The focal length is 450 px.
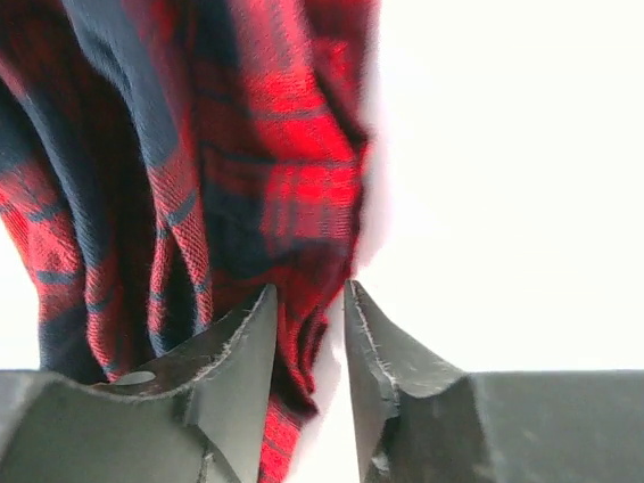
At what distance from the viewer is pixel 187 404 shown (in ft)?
0.186

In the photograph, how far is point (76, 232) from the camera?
12.5 cm

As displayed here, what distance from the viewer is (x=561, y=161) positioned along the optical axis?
4.22 inches

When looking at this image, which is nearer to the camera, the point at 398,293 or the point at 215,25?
the point at 215,25

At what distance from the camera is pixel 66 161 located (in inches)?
4.62

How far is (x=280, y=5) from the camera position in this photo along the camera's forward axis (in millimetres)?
106

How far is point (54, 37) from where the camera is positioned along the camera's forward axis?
0.112 meters

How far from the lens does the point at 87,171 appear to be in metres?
0.122

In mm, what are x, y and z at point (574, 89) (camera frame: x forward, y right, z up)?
(102, 58, 35)

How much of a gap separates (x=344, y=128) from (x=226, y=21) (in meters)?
0.041

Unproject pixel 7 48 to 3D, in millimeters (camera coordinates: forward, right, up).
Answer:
(107, -76, 46)

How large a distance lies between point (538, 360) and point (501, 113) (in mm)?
67

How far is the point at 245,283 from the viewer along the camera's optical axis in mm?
145

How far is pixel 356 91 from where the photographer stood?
13.1cm

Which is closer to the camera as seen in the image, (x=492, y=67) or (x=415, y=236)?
(x=492, y=67)

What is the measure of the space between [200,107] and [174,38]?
0.78 inches

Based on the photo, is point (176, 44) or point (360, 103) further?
point (360, 103)

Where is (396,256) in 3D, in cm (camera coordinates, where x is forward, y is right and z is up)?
(14.6, 2.4, -0.5)

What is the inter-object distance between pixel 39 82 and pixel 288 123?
6.3 cm

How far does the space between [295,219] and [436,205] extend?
4.2 centimetres
